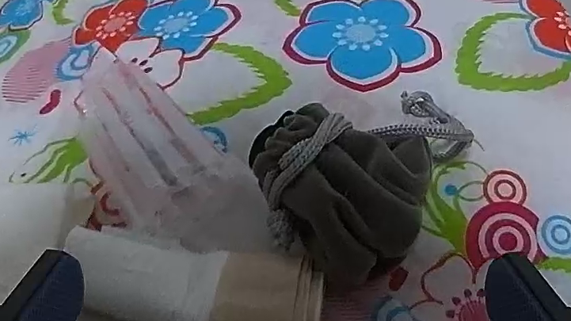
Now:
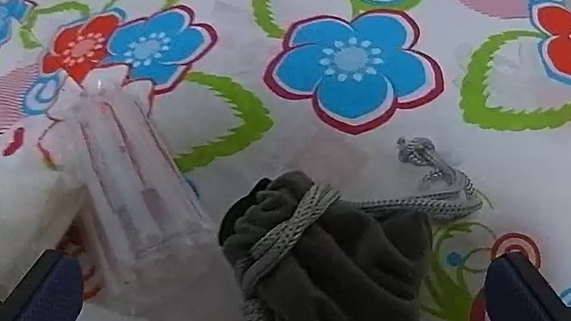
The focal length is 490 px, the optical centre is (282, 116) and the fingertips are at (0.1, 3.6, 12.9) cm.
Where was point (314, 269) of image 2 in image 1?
[332, 177]
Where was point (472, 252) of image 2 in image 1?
[466, 185]
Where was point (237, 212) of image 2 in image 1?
[266, 134]
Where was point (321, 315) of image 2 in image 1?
[339, 213]
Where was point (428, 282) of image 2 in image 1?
[428, 207]
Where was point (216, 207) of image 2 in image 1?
[241, 148]
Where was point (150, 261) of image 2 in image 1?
[182, 188]
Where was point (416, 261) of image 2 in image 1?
[419, 174]
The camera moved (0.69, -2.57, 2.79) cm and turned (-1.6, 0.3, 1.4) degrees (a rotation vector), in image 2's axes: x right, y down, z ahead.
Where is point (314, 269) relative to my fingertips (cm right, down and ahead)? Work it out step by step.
Same point in image 1: (332, 177)
Lens distortion: small
Without the rotation = (332, 177) rotated by (1.6, -0.3, -1.4) degrees = (331, 162)
Disparity in y = 162 - 269 = -107 px
Pixels from centre = 162 - 116 = 46 px
Depth = (focal length * move down - pixels from centre * move ahead) / disparity = (490 * (-2.57) - 46 * 2.79) / (-107) = (-1259.3 - 128.34) / (-107) = -1387.64 / (-107) = 13.0 cm
Right of the camera = (x - centre x) * depth / focal length = (314 - 282) * 13.0 / 490 = 0.8 cm
Down from the camera = (y - centre y) * depth / focal length = (269 - 116) * 13.0 / 490 = 4.1 cm
From the fingertips = (right, down, depth) - fingertips = (0.8, 4.1, 13.0) - (0.1, 3.6, 12.9) = (0.7, 0.5, 0.1) cm
Between the fingers? yes
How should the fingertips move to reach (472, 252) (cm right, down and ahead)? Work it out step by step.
Same point in image 1: (466, 185)
Lens distortion: too large to triangulate
Depth: about 15.0 cm
Right of the camera: about 6.3 cm
Down from the camera: about 4.5 cm
From the fingertips = (right, down, depth) - fingertips = (6.3, 4.5, 15.0) - (0.1, 3.6, 12.9) = (6.2, 0.9, 2.1) cm
Between the fingers? no
